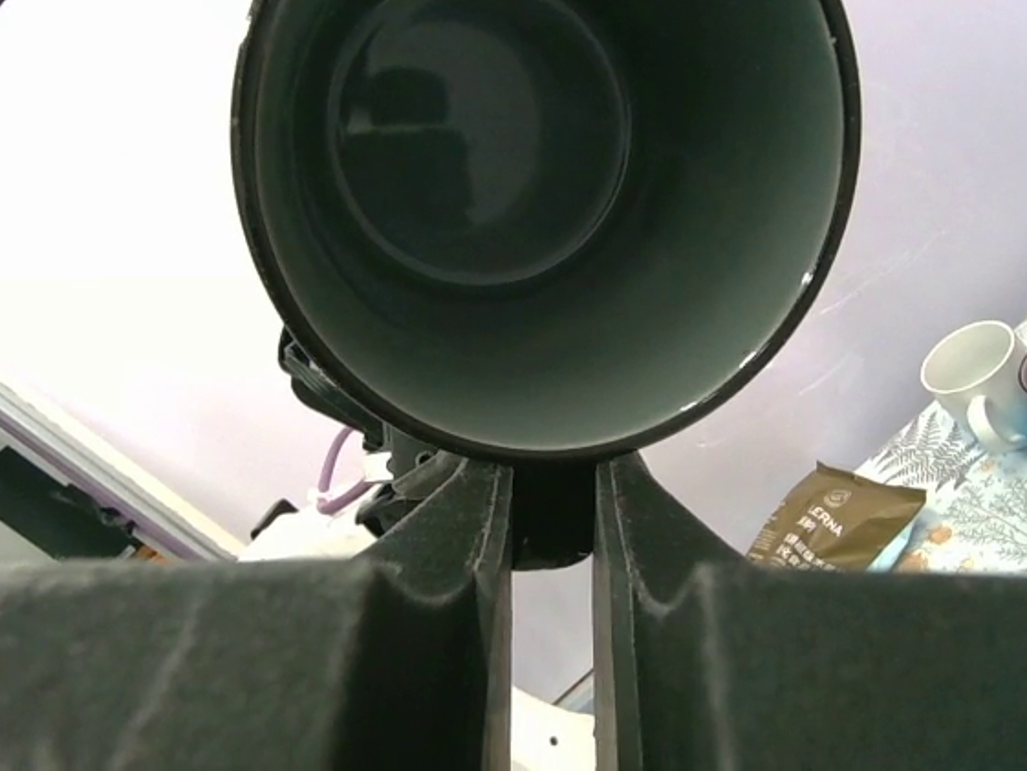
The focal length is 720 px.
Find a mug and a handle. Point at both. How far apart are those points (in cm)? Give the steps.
Mug: at (972, 367), depth ≈ 66.5 cm
Handle: at (993, 440), depth ≈ 59.5 cm
Offset in the image plane ≈ 6.3 cm
Depth offset = 66.5 - 59.5 = 7.0 cm
Distance = sqrt(offset in the image plane^2 + depth offset^2) = sqrt(6.3^2 + 7.0^2) = 9.4 cm
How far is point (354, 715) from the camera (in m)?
0.039
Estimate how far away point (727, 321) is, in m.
0.119
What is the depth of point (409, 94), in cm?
13.9
